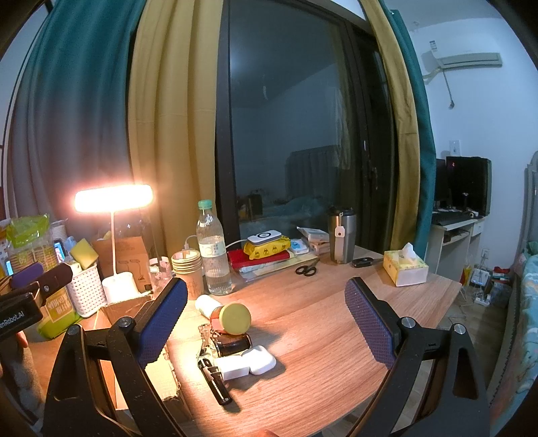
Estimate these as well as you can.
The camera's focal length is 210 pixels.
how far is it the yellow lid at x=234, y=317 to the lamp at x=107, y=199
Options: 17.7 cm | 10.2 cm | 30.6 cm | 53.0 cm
30.6 cm
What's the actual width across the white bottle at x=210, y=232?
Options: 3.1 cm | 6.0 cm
6.0 cm
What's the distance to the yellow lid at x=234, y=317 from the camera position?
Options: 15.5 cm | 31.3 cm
31.3 cm
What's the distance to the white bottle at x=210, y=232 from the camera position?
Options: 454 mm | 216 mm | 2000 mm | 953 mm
454 mm
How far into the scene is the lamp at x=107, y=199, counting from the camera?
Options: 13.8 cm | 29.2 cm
29.2 cm
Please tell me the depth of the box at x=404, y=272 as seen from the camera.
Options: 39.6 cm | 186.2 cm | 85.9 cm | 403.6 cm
39.6 cm
